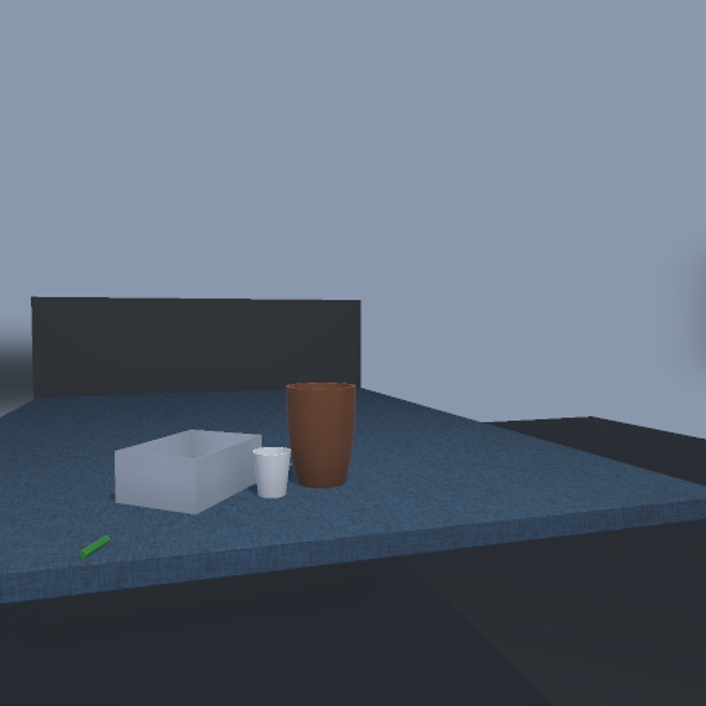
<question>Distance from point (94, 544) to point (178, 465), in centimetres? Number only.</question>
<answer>13.8</answer>
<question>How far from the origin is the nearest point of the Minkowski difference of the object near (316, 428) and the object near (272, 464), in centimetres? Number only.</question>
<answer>1.8</answer>
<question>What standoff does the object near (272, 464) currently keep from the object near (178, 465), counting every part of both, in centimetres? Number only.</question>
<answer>2.1</answer>
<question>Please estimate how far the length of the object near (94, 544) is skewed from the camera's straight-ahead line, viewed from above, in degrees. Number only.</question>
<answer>8</answer>
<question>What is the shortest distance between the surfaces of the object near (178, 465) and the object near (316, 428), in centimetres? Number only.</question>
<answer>3.9</answer>
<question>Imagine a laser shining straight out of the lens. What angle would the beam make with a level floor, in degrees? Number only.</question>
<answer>2</answer>
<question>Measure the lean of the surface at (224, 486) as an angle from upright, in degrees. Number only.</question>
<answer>0</answer>
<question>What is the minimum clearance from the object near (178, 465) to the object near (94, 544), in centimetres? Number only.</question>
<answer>10.5</answer>
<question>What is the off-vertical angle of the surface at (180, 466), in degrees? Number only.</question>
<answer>1</answer>
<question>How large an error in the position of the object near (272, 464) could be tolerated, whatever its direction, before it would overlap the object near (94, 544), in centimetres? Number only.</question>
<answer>20.4</answer>
